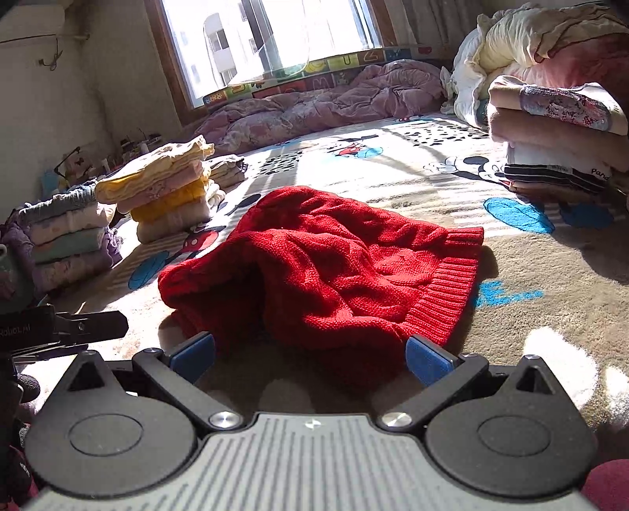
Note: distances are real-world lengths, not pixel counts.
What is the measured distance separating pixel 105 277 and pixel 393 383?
1.994ft

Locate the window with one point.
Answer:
(271, 35)

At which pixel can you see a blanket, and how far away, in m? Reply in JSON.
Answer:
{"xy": [511, 322], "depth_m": 0.201}

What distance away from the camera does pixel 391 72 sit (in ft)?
4.284

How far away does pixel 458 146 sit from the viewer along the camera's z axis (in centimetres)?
63.8

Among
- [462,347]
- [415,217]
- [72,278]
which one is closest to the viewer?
[462,347]

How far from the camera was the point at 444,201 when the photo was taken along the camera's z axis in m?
0.408

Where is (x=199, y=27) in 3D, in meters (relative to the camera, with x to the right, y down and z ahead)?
(-0.782, -1.668, 1.433)

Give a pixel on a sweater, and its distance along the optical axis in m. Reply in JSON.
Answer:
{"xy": [326, 271], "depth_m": 0.254}

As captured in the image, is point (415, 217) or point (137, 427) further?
point (415, 217)

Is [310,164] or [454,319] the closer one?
[454,319]

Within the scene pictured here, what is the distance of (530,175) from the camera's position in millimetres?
350

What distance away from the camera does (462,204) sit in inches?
15.07

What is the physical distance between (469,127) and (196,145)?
85.5cm

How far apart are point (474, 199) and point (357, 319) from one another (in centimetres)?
31.2

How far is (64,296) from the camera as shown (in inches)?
19.95

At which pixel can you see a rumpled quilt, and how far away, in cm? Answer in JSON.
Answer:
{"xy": [314, 105], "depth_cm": 141.3}

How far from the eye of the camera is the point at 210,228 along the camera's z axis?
560mm

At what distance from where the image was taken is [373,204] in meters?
0.461

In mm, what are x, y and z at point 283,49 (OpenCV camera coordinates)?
(-174, -1390, 1505)

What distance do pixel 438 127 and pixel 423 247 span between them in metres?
0.843
